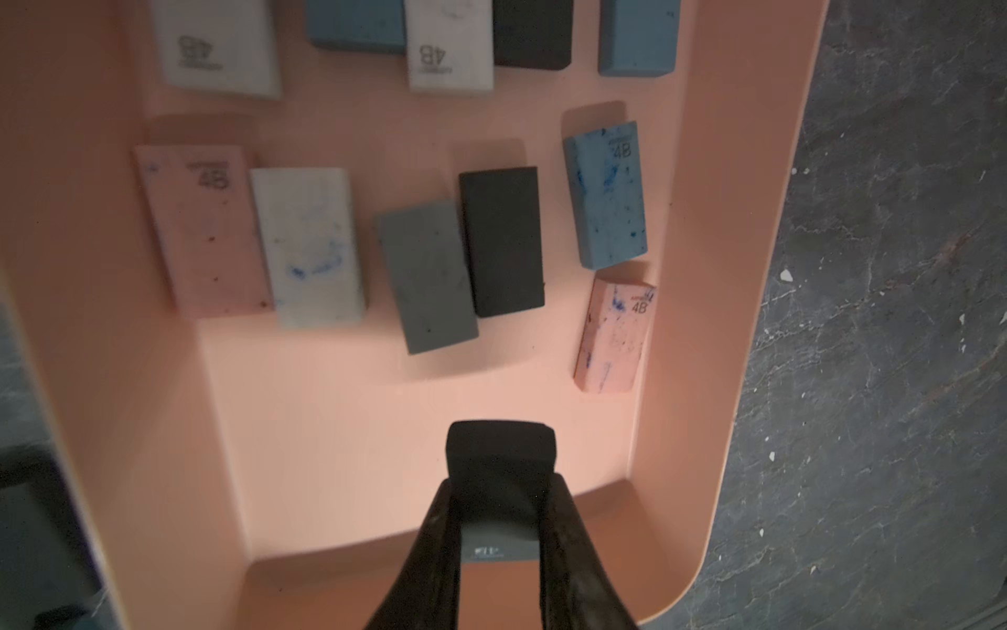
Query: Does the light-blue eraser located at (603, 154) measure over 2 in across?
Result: no
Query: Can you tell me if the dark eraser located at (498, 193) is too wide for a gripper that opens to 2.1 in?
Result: no
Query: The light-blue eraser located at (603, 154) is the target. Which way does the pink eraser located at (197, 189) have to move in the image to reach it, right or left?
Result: right
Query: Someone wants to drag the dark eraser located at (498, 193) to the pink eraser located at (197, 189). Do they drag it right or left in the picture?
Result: left
